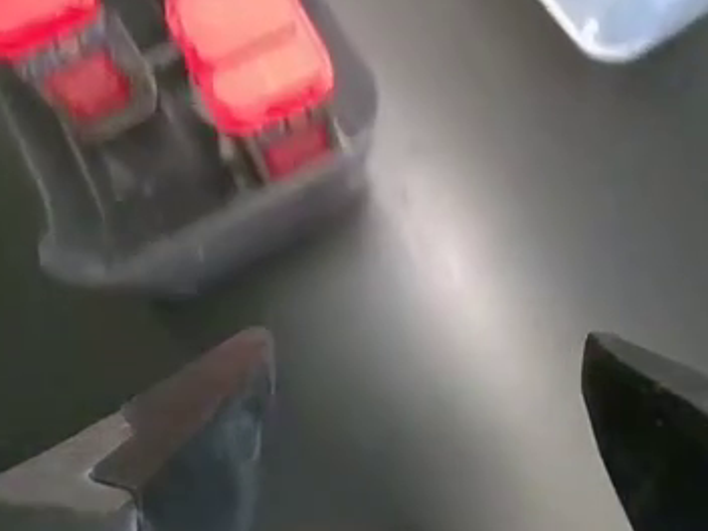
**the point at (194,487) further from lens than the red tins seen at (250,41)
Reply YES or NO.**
NO

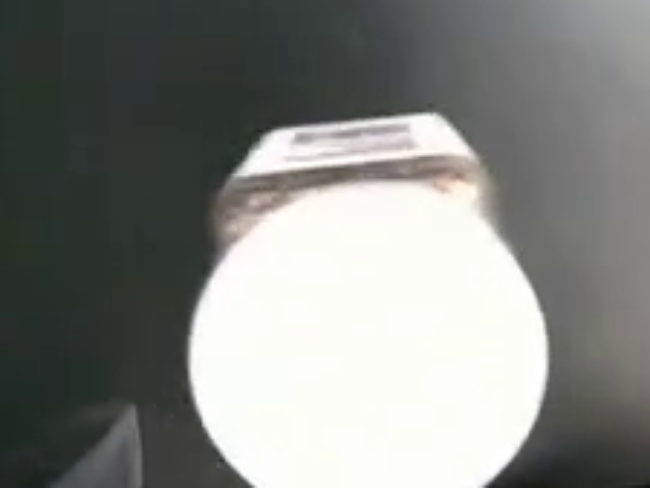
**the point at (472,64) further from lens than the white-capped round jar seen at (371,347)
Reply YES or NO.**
YES

